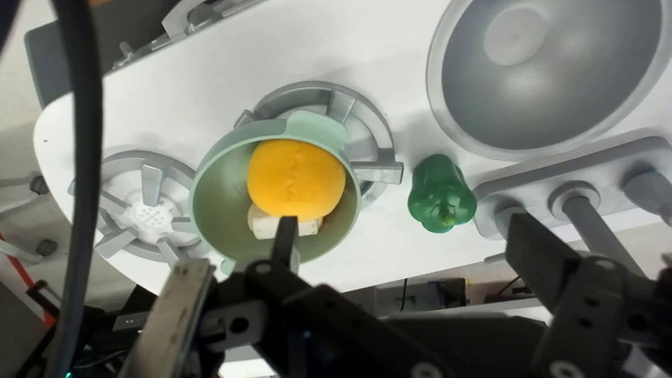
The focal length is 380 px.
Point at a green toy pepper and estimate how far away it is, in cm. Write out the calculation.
Pixel: (442, 200)
Edge pixels: (409, 209), (465, 180)
Apparent span = √((465 − 409)² + (209 − 180)²) = 63 px
True span ≈ 4.6 cm
Distance from the camera = focal length × true span / apparent span = 380 × 4.6 / 63 = 27.7 cm
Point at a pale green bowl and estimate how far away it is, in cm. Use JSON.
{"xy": [220, 201], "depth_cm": 28.1}
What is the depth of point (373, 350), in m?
0.07
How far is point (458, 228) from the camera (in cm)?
35.9
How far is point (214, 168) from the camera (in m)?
0.26
